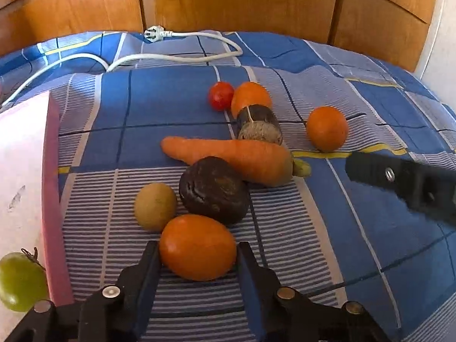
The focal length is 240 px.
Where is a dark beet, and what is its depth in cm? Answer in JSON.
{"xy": [213, 190], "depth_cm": 12.4}
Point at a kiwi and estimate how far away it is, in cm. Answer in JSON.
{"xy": [155, 206], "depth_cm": 12.6}
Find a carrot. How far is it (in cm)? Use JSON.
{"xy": [230, 154], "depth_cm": 14.7}
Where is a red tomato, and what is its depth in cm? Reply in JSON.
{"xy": [221, 95], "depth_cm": 20.3}
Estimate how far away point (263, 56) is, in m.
0.30
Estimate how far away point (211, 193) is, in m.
0.12
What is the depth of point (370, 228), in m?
0.13
